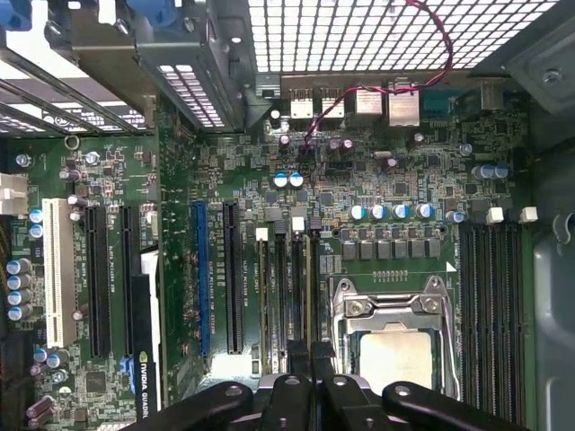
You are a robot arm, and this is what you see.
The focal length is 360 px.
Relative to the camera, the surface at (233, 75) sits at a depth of 16 cm.
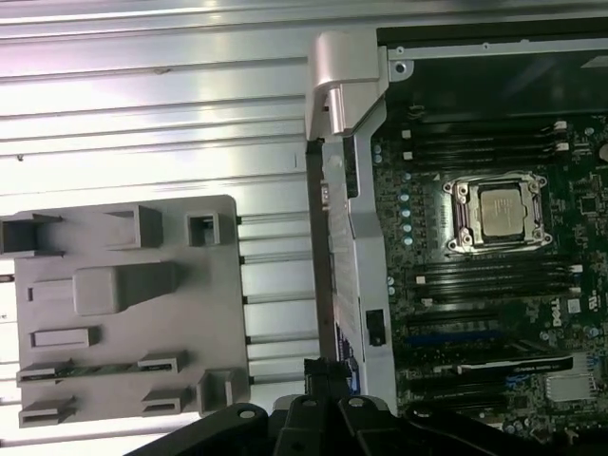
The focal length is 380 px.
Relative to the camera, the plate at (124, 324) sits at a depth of 36 cm.
